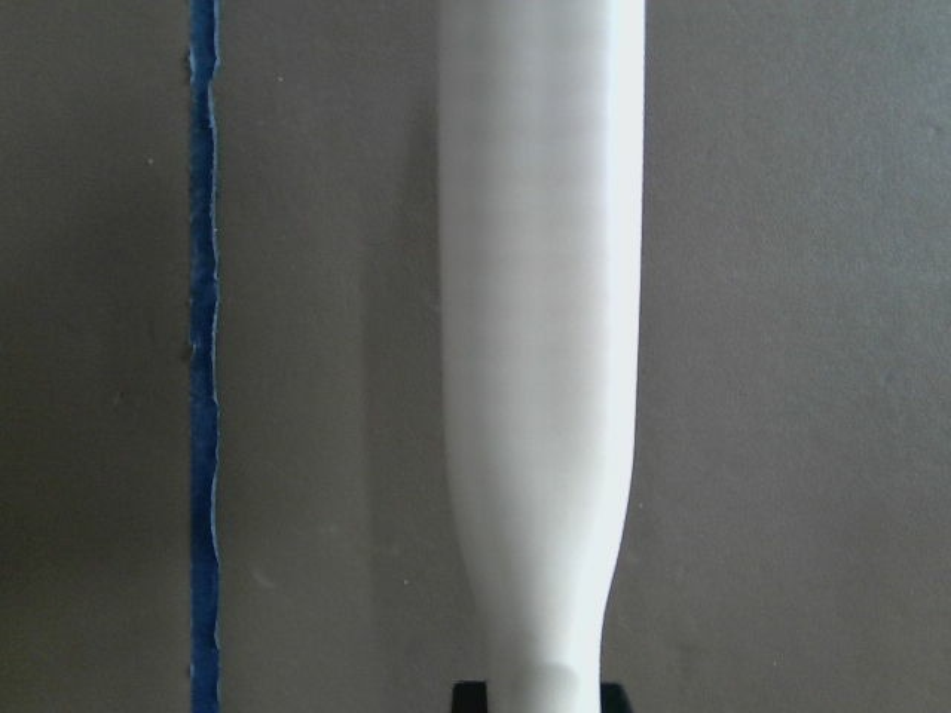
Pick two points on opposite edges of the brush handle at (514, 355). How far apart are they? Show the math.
Actual size ~ 3.7 cm
Edge pixels: (442, 354), (634, 357)
Apparent size = sqrt((634 - 442)**2 + (357 - 354)**2) = 192 px
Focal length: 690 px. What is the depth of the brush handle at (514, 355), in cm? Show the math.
Depth = focal length * actual size / apparent size = 690 * 3.7 / 192 = 13.3 cm
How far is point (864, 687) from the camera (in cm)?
23.6
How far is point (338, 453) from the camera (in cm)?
23.2
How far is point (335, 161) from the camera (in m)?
0.22
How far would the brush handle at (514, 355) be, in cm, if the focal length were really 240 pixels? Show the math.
Depth = focal length * actual size / apparent size = 240 * 3.7 / 192 = 4.6 cm
